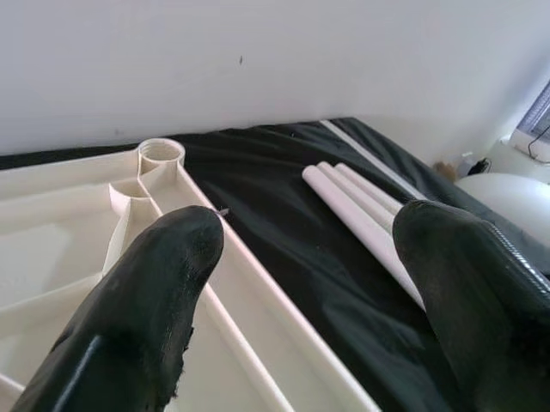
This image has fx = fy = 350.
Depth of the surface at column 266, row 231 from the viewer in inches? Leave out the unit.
16.6
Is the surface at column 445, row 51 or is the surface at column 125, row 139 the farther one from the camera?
surface at column 445, row 51
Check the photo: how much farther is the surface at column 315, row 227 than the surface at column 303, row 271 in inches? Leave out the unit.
2.8
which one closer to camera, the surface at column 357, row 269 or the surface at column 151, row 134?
surface at column 357, row 269
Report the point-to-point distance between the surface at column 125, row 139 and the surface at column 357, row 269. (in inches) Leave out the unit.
13.2
